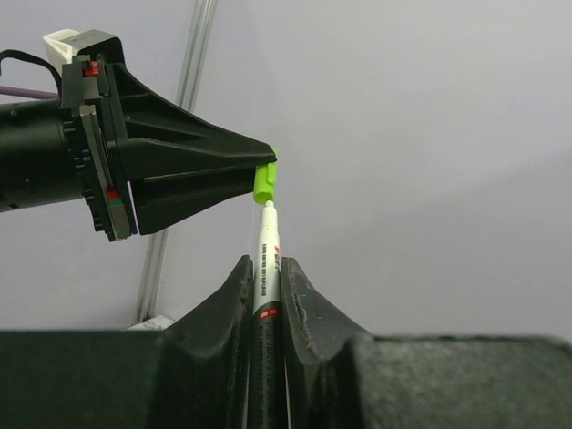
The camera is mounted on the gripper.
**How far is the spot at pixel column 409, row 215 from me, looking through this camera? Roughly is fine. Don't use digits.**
Twenty-eight inches

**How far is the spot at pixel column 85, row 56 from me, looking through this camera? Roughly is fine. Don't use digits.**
Nine inches

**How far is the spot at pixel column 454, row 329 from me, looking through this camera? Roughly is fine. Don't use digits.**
Twenty-seven inches

